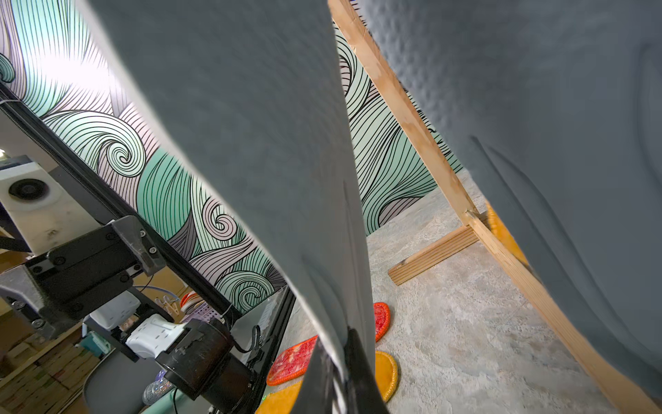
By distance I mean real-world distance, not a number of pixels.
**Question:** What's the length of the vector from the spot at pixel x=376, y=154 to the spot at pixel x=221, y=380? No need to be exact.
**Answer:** Straight line: 0.51 m.

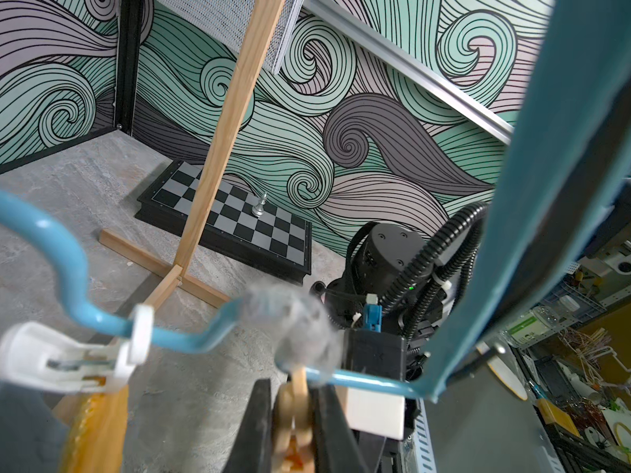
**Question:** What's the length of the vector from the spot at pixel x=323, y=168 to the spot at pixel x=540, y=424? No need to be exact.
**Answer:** Straight line: 0.79 m.

